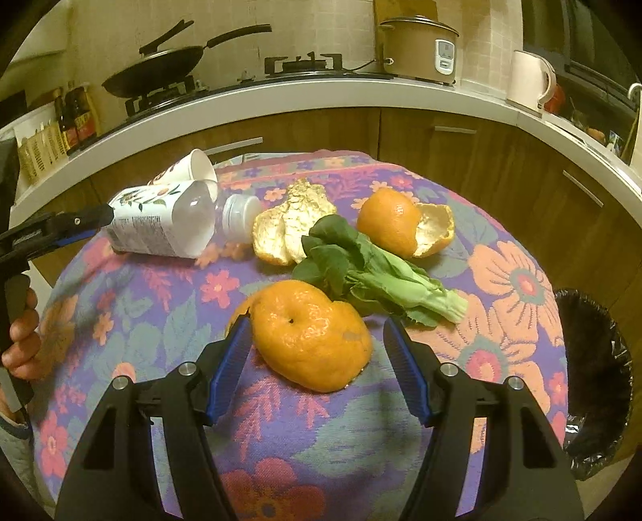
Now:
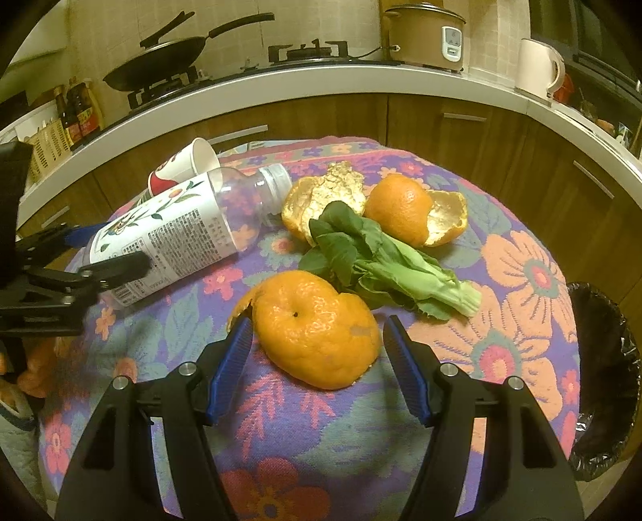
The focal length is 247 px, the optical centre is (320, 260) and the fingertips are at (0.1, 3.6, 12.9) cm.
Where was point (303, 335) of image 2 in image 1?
[299, 340]
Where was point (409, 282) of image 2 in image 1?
[398, 291]
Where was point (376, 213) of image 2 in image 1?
[367, 226]
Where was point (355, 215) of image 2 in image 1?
[349, 226]
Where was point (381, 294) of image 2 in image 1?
[371, 302]
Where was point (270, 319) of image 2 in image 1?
[267, 325]
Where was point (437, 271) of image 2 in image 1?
[425, 280]
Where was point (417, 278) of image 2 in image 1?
[406, 287]
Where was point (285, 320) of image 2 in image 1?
[281, 326]
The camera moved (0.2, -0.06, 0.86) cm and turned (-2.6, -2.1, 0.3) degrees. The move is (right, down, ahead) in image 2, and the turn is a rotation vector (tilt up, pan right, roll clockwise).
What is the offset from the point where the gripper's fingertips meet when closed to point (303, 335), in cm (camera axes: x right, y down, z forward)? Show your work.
In image 1: (299, 340)
Lens distortion: small
Corrected for the turn = (299, 340) rotated by (2.6, 2.1, -0.3) degrees = (309, 328)
Parallax in y = 328 - 335 = -7 px, too small to triangulate
Estimated depth ~ 10.9 cm
Right of the camera = (x - centre x) * depth / focal length = (303 - 320) * 10.9 / 247 = -0.8 cm
Down from the camera = (y - centre y) * depth / focal length = (335 - 260) * 10.9 / 247 = 3.3 cm
From the fingertips = (right, down, depth) - fingertips = (-0.8, 3.3, 10.9) - (0.1, 3.6, 12.9) = (-0.9, -0.3, -2.0) cm
If I closed now, would that point be between the fingertips? yes
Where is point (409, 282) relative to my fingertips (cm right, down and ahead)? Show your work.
In image 1: (398, 291)
Lens distortion: small
Corrected for the turn = (398, 291) rotated by (2.6, 2.1, -0.3) degrees = (408, 280)
Parallax in y = 280 - 282 = -2 px, too small to triangulate
Estimated depth ~ 13.3 cm
Right of the camera ~ 5.0 cm
Down from the camera ~ 1.2 cm
From the fingertips = (right, down, depth) - fingertips = (5.0, 1.2, 13.3) - (0.1, 3.6, 12.9) = (4.9, -2.4, 0.4) cm
If I closed now, would that point be between the fingertips? no
